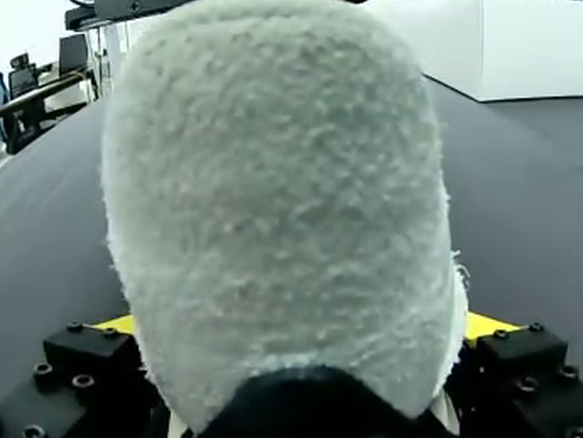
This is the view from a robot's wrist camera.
The camera sees the spot at pixel 445,141 at a depth of 0.29 meters.
The distance from the camera to the spot at pixel 181,110 is 0.05 meters.
In this image, the spot at pixel 472,129 is behind the spot at pixel 85,333 by roughly 0.23 meters.
